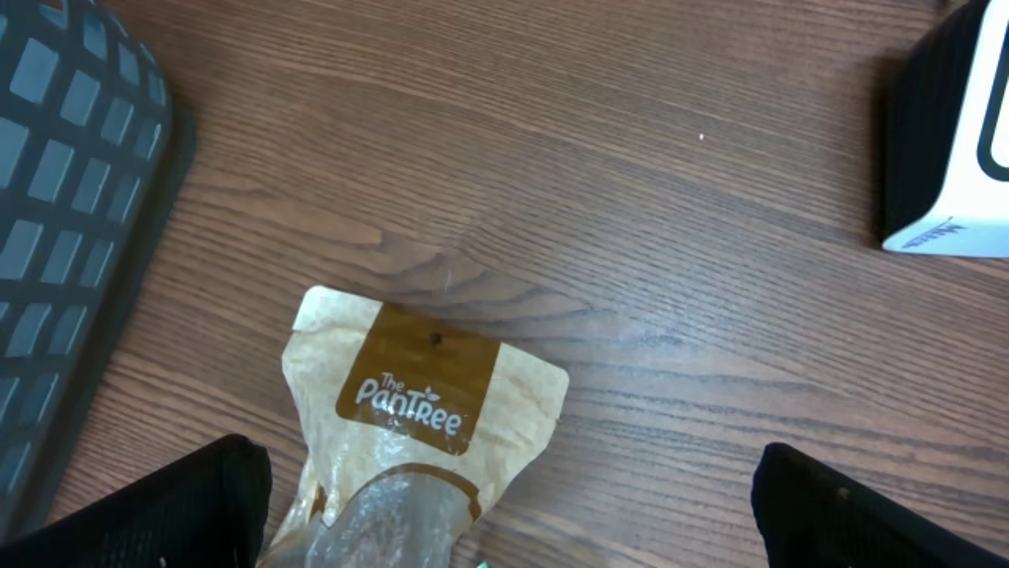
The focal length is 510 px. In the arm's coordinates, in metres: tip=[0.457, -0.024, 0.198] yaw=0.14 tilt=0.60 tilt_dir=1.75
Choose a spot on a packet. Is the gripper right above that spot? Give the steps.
Packet: at (429, 403)
Where the gripper would land: (513, 398)
Error right in the picture ≈ -0.041 m
Error up in the picture ≈ -0.001 m
Picture right, in the arm's axes = (cos(yaw), sin(yaw)) = (cos(0.14), sin(0.14)) = (0.990, 0.140)
Picture up, in the arm's axes = (-sin(yaw), cos(yaw)) = (-0.140, 0.990)
Move = error right * picture right + error up * picture up = -0.041 * (0.990, 0.140) + (-0.001) * (-0.140, 0.990) = (-0.040, -0.007) m
New position = tip + move = (0.457, -0.024) + (-0.040, -0.007) = (0.417, -0.031) m
Distance to move = sqrt((-0.040)^2 + (-0.007)^2) = 0.041 m
Lined up (within 0.02 m)? 0.041 >= 0.02, so no
